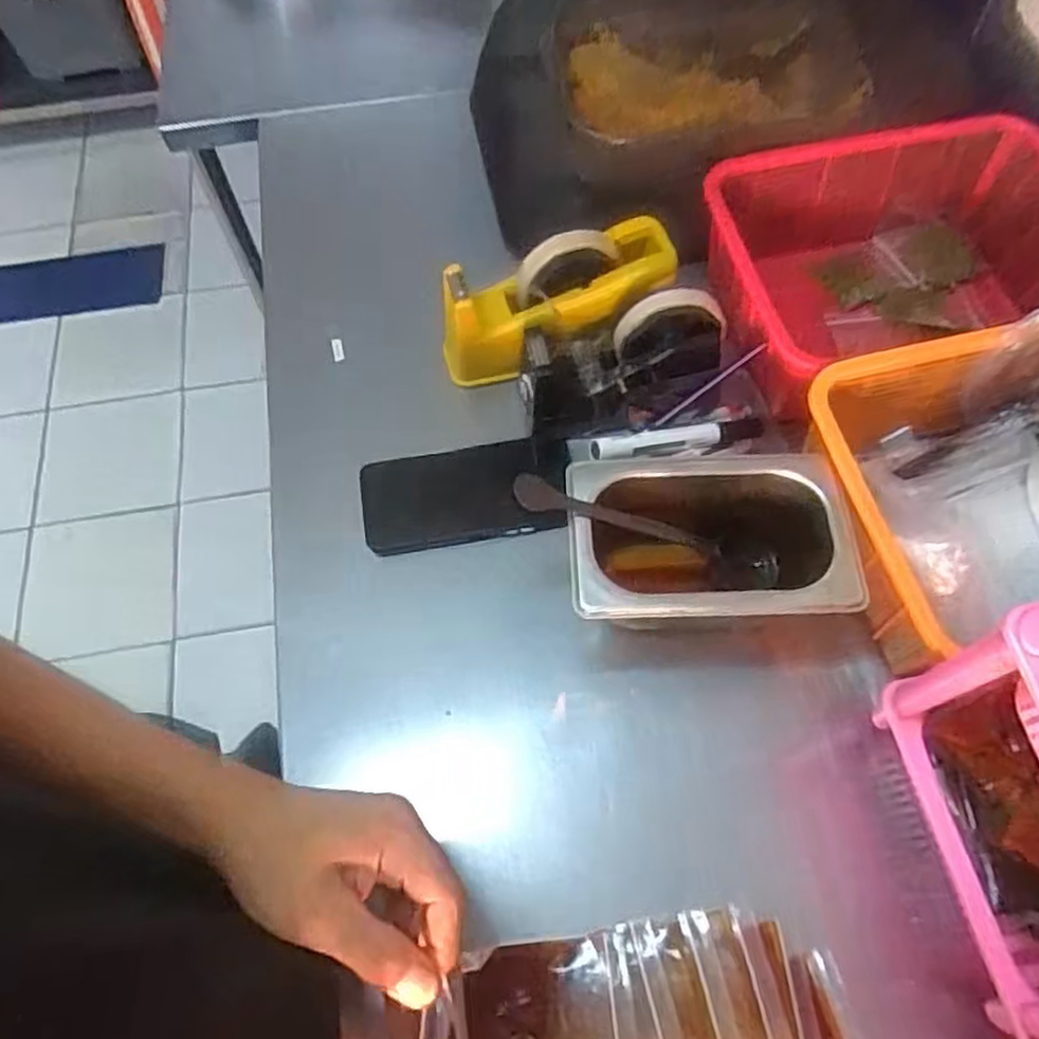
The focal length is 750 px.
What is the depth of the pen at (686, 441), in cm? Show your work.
Edges: (588, 451), (763, 429)
Physical size across the line of sight ≈ 12.8 cm
Apparent size = √((763 − 588)² + (451 − 429)²) = 176 px
Distance = focal length × physical size ÷ apparent size = 750 × 12.8 ÷ 176 = 54.5 cm
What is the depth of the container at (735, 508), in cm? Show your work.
Edges: (568, 543), (853, 532)
Physical size across the line of sight ≈ 19.5 cm
Apparent size = √((853 − 568)² + (543 − 532)²) = 285 px
Distance = focal length × physical size ÷ apparent size = 750 × 19.5 ÷ 285 = 51.3 cm
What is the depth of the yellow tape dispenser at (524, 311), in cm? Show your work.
Edges: (443, 332), (678, 267)
Physical size across the line of sight ≈ 19.6 cm
Apparent size = √((678 − 443)² + (332 − 267)²) = 244 px
Distance = focal length × physical size ÷ apparent size = 750 × 19.6 ÷ 244 = 60.2 cm
